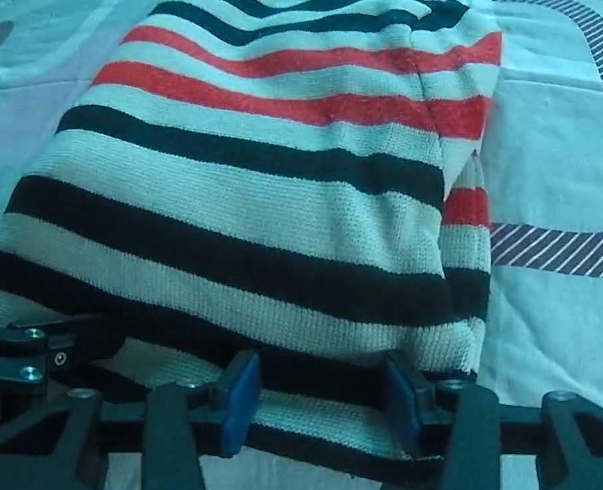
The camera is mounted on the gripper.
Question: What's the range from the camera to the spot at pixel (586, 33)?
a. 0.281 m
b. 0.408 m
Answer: a

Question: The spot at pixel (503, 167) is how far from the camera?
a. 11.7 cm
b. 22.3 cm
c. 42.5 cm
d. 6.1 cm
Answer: b

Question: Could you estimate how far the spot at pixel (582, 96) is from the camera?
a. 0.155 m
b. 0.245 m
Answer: b

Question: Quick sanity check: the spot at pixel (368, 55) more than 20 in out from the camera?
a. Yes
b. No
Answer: b

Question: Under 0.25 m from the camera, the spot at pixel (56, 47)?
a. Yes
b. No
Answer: b

